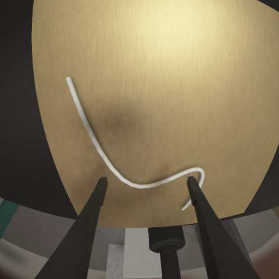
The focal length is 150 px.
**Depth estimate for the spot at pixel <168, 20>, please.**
About 12.2 centimeters.

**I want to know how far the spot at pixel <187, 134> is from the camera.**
Looks like 18.3 centimeters.

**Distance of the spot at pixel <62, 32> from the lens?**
Around 12.5 centimeters.

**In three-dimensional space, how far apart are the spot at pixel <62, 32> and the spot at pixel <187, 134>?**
I get 19.5 centimeters.

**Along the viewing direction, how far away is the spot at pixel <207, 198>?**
Around 24.0 centimeters.

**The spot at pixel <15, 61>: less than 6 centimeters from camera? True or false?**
false

